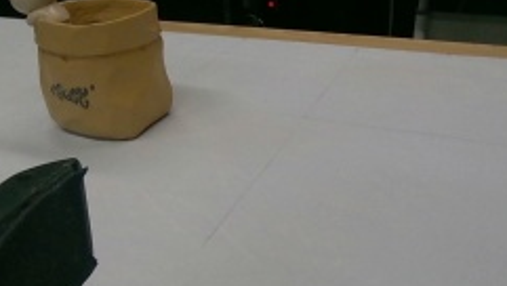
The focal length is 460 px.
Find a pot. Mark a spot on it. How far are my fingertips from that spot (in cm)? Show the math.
Where the fingertips would meet: pixel (310, 188), depth ~ 11.2 cm
Pot: pixel (104, 68), depth ~ 27.2 cm
Ahead = object depth - fingertip depth = 27.2 - 11.2 = 16.0 cm
Right of the fingertips ~ -11.0 cm
Down from the fingertips ~ -6.2 cm
Distance = sqrt(ahead**2 + right**2 + down**2) = sqrt(16.0**2 + (-11.0)**2 + (-6.2)**2) = 20.4 cm
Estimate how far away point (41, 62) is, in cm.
28.9
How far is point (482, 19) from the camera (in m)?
1.56
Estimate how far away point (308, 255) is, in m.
0.20
